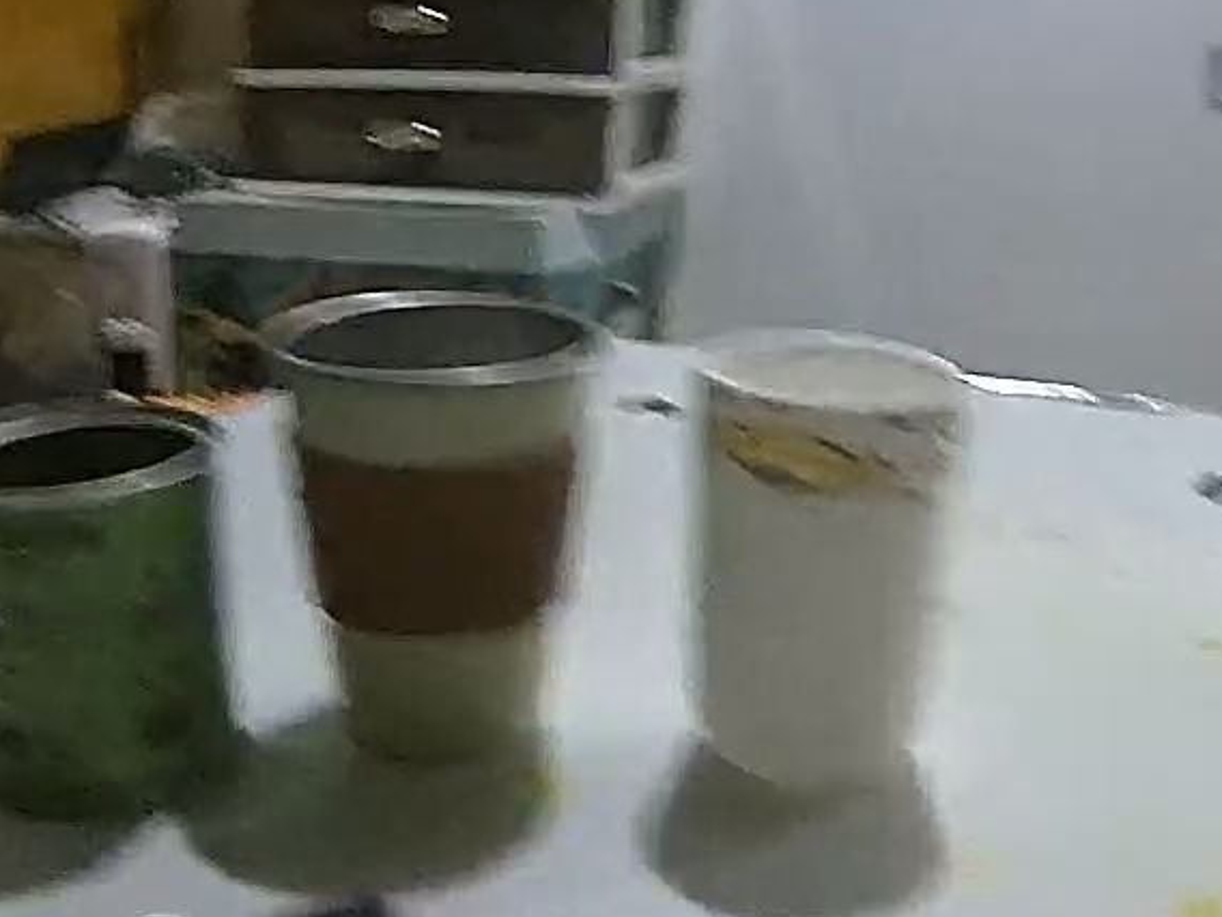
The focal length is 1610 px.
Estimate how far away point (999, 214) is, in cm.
127.5
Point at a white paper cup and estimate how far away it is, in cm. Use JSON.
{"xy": [820, 442], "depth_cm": 34.0}
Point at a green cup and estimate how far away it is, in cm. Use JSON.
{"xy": [67, 511], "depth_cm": 32.1}
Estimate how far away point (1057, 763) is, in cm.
39.9
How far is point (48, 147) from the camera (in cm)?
123.7
